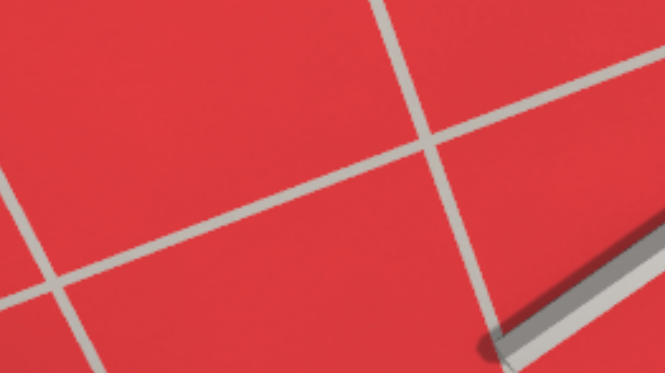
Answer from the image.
1. the depth at the point at (470, 128), in m?
Maybe 0.169 m.
2. What depth does the camera see the point at (92, 148) at, in m?
Somewhere near 0.164 m.
3. How far from the camera would you say the point at (95, 237) is, in m?
The camera is 0.169 m from the point at (95, 237).
4. Has the point at (31, 186) got more than 0.2 m of space between it and the camera? Return a boolean.
false
5. If I'm looking through this camera, how far away is the point at (41, 90), in m?
Depth: 0.161 m.
6. What's the depth of the point at (389, 348) in this frame, in m?
Somewhere near 0.181 m.
